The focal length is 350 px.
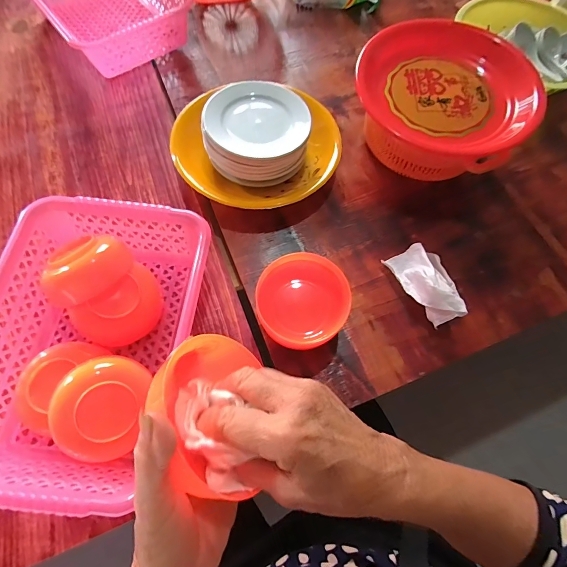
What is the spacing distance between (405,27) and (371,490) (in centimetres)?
55.1

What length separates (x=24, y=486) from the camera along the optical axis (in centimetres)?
30.4

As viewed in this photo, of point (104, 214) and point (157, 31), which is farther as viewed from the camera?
point (157, 31)

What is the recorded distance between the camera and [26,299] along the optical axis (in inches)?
15.62

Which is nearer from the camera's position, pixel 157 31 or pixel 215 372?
pixel 215 372

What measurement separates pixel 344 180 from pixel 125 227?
1.053 ft

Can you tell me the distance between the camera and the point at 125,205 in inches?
16.17

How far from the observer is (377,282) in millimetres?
462

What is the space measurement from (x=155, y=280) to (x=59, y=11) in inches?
24.14

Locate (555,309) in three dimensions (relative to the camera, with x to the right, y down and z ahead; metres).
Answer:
(0.367, 0.036, 0.467)

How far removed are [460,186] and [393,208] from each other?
10.4 centimetres

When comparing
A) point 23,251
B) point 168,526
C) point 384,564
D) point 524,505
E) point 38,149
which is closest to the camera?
point 168,526

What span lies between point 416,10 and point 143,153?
63.1cm

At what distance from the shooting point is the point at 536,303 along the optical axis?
0.46 metres

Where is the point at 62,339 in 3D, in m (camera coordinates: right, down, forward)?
(-0.267, 0.067, 0.418)

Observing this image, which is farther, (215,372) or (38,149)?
(38,149)

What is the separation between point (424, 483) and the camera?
0.680 feet

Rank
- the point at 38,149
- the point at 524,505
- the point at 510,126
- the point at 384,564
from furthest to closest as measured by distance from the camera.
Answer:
the point at 38,149
the point at 510,126
the point at 384,564
the point at 524,505

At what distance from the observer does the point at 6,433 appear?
0.37 metres

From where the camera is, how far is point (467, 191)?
0.51 m

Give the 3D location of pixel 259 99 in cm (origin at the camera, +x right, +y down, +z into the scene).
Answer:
(-3.3, -26.1, 49.1)

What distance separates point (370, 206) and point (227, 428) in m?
0.40

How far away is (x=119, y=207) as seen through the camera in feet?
1.35
